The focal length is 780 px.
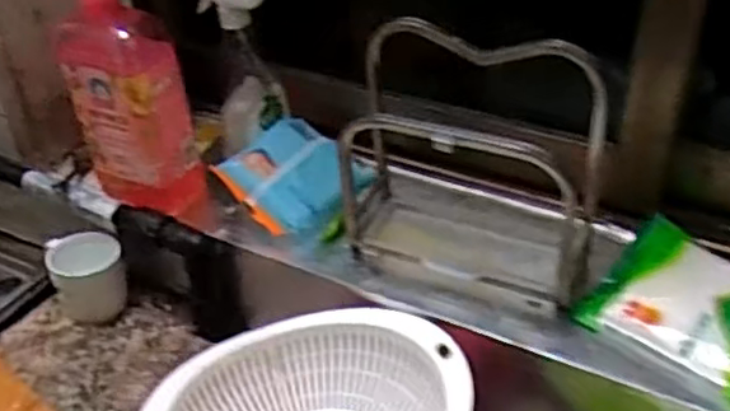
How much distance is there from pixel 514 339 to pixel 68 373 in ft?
1.548

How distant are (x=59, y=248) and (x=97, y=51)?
24.4cm

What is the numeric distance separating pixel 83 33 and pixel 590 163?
49.2 cm

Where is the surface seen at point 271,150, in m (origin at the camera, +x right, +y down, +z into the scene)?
(-0.099, -0.058, 0.828)

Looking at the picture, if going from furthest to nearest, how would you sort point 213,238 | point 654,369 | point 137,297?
1. point 137,297
2. point 213,238
3. point 654,369

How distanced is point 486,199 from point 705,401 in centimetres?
29.8

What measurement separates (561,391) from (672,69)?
307 millimetres

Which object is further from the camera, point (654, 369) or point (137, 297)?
point (137, 297)

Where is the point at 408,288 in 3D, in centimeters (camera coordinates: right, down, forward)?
(4.2, 8.0, 75.7)

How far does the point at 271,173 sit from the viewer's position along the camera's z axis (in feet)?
2.679

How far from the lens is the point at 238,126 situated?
0.828m

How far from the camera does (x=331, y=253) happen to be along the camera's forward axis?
79.5 centimetres

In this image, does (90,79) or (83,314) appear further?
(83,314)

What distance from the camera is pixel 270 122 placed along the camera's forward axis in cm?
84.3

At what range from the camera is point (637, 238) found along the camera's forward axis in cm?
74.8

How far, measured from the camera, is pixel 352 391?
76.3 centimetres

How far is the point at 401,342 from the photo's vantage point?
0.750m

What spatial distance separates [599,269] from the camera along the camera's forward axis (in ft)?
2.442

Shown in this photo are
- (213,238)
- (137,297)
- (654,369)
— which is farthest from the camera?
(137,297)

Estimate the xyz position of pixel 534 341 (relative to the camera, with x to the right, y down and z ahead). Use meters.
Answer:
(0.149, 0.119, 0.689)

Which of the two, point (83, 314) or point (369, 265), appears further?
point (83, 314)

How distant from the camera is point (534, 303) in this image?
70.0 cm

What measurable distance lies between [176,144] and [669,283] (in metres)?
0.497
